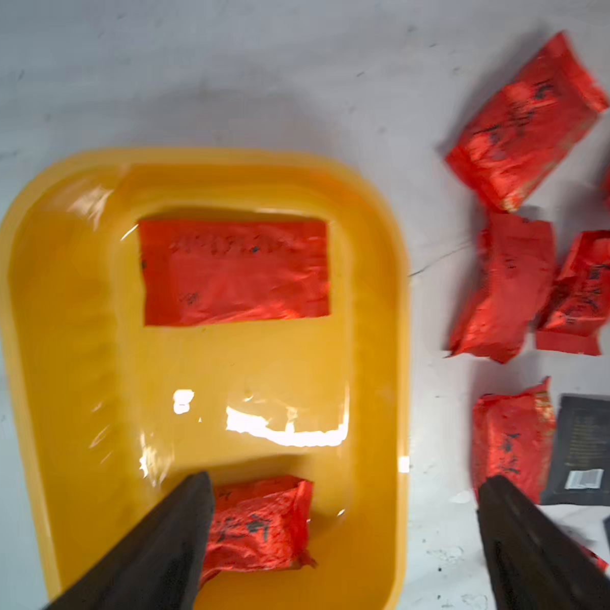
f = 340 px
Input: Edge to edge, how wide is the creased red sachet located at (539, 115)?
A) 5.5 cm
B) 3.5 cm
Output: A)
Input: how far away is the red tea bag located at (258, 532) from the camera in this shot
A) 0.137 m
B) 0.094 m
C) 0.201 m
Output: C)
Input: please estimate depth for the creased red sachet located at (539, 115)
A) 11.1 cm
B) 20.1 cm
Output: B)
